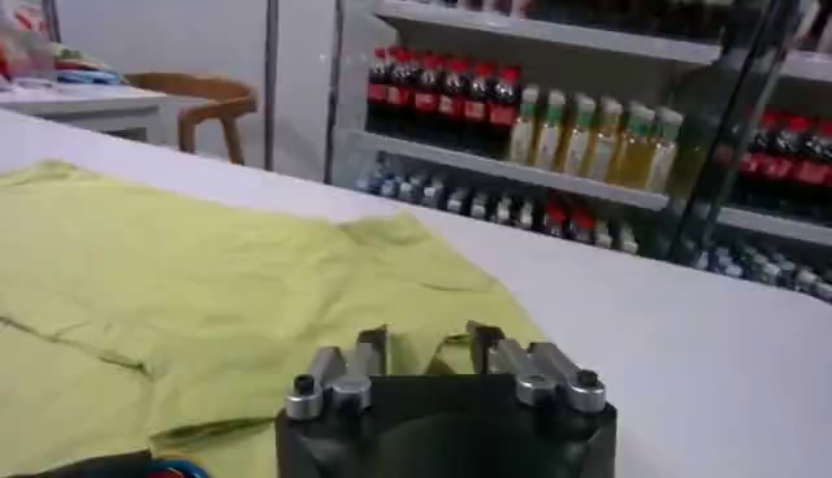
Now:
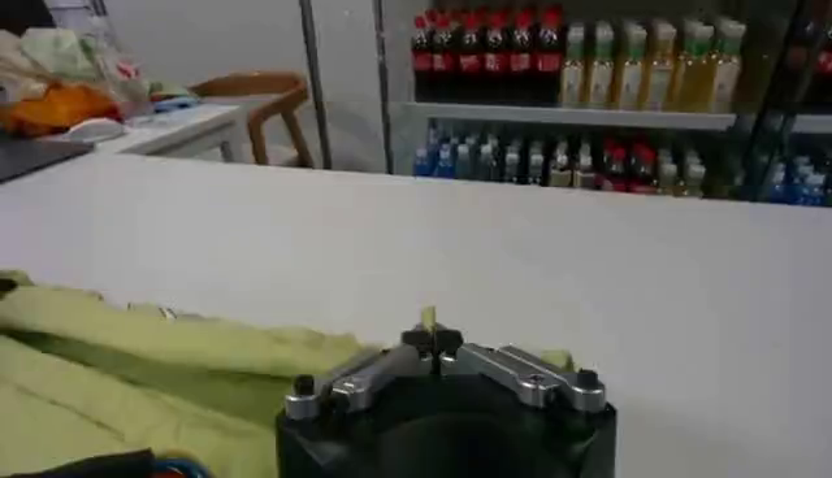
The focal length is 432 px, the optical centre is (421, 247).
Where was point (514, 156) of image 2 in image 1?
[456, 203]
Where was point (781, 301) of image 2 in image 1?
[722, 373]
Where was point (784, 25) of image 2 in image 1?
[716, 120]
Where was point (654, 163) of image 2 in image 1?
[591, 231]
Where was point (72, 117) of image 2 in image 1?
out of view
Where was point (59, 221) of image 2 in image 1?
out of view
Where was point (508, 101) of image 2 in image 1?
[457, 147]
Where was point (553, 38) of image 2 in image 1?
[508, 93]
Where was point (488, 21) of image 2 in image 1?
[448, 66]
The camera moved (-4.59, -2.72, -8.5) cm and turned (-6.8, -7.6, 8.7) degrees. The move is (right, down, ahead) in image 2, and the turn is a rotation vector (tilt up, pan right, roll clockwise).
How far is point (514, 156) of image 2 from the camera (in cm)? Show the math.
Match in image 1: (456, 203)
Lens distortion: small
Corrected for the turn = (456, 203) rotated by (6.8, 7.6, -8.7) degrees = (504, 140)
Disparity in y = 140 − 156 = -16 px
Pixels from centre = 140 − 247 = -107 px
Depth = (focal length × move down − pixels from centre × move ahead) ÷ disparity = (432 × (-2.72) − (-107) × (-8.5)) ÷ (-16) = (-1175.04 − 909.5) ÷ (-16) = -2084.54 ÷ (-16) = 130.3 cm
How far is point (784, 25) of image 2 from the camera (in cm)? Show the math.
Match in image 1: (716, 120)
Lens distortion: small
Corrected for the turn = (716, 120) rotated by (6.8, 7.6, -8.7) degrees = (797, -12)
Disparity in y = -12 − 25 = -37 px
Pixels from centre = -12 − 247 = -259 px
Depth = (focal length × move down − pixels from centre × move ahead) ÷ disparity = (432 × (-2.72) − (-259) × (-8.5)) ÷ (-37) = (-1175.04 − 2201.5) ÷ (-37) = -3376.54 ÷ (-37) = 91.3 cm
